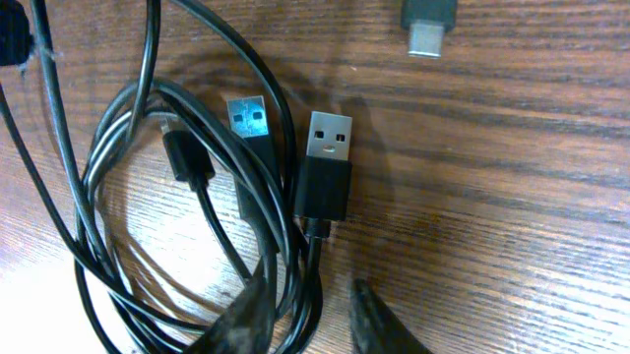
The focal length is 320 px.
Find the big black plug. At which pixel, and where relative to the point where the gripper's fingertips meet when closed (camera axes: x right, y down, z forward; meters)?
[325, 166], offset (0.004, -0.037, -0.006)

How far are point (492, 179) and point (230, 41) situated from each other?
84mm

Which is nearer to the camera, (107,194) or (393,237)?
(393,237)

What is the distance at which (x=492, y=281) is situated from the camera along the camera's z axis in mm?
83

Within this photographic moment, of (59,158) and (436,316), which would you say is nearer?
(436,316)

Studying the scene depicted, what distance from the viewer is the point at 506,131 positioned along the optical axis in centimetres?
7.7

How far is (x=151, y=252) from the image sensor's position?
14.2 centimetres

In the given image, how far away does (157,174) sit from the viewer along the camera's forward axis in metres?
0.133

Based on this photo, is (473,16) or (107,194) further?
(107,194)

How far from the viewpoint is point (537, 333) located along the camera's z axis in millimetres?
80

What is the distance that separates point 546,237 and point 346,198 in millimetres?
50

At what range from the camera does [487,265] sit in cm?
8.3

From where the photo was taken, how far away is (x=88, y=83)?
5.72 inches

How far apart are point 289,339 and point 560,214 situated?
8.2cm

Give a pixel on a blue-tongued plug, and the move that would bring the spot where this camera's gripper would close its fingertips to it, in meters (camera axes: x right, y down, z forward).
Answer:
(252, 118), offset (-0.018, -0.052, 0.001)

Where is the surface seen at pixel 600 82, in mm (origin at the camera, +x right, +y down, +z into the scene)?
(62, -20, 68)

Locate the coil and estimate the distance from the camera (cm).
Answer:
[87, 218], 14.1 cm

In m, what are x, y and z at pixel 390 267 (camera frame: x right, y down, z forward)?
(0.023, 0.027, 0.094)

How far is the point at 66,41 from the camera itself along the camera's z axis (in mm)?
148
